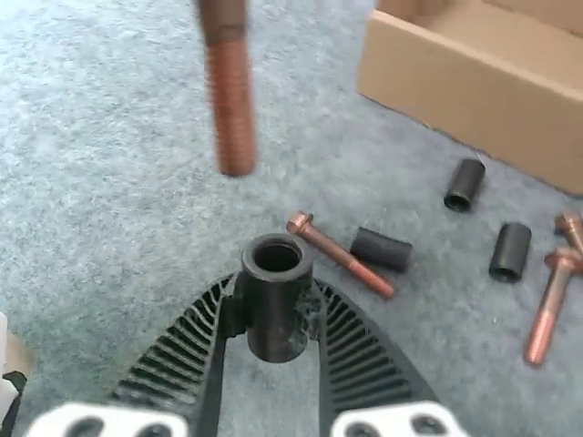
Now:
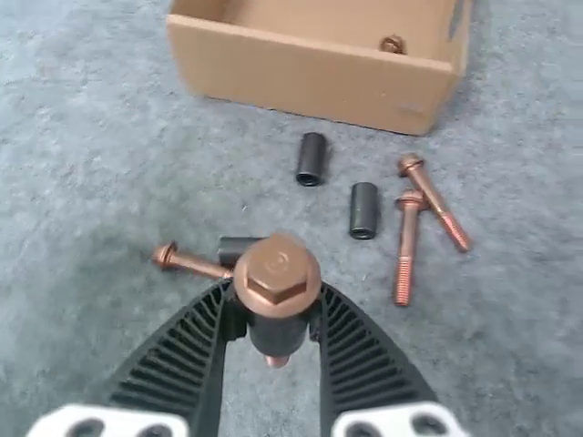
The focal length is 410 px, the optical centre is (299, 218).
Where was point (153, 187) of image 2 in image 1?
[303, 162]
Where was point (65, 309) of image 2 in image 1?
[191, 243]
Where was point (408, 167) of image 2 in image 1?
[570, 224]
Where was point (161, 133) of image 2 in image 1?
[322, 119]
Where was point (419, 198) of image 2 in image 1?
[578, 258]
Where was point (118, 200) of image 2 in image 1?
[267, 164]
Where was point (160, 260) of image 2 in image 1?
[297, 226]
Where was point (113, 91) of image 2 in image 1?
[288, 71]
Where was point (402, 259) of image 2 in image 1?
[543, 315]
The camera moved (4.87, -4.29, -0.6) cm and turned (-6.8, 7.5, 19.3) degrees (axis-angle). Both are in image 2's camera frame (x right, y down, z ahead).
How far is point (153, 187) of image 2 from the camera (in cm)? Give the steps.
In image 1: (303, 162)
Lens distortion: small
With the camera's turn undone = (303, 162) rotated by (6.8, -7.5, -19.3) degrees = (222, 122)
Shift in x = 222 − 153 = 69 px
Pixels from centre = 222 − 299 = -77 px
Depth = (focal length × move right − pixels from centre × move ahead) ÷ shift = (410 × 4.87 − (-77) × (-0.6)) ÷ 69 = (1996.7 − 46.2) ÷ 69 = 1950.5 ÷ 69 = 28.3 cm
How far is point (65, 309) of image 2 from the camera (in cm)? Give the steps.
In image 1: (191, 243)
Lens distortion: small
With the camera's turn undone = (191, 243) rotated by (6.8, -7.5, -19.3) degrees = (140, 240)
Shift in x = 140 − 65 = 75 px
Pixels from centre = 140 − 299 = -159 px
Depth = (focal length × move right − pixels from centre × move ahead) ÷ shift = (410 × 4.87 − (-159) × (-0.6)) ÷ 75 = (1996.7 − 95.4) ÷ 75 = 1901.3 ÷ 75 = 25.4 cm
